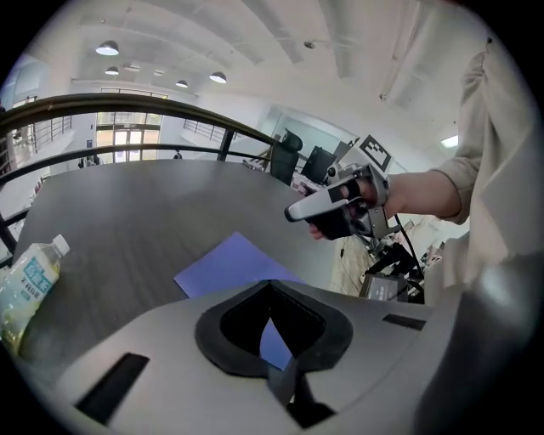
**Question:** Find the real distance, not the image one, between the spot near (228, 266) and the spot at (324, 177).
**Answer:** about 1.84 metres

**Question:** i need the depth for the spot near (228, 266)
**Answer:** about 0.23 metres

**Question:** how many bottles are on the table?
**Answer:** there's one bottle on the table.

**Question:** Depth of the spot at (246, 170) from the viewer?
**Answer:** about 0.81 metres

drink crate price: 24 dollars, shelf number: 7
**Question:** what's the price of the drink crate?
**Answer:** the drink crate costs 24 dollars.

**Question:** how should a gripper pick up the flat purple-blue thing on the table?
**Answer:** pinch it gently by an edge

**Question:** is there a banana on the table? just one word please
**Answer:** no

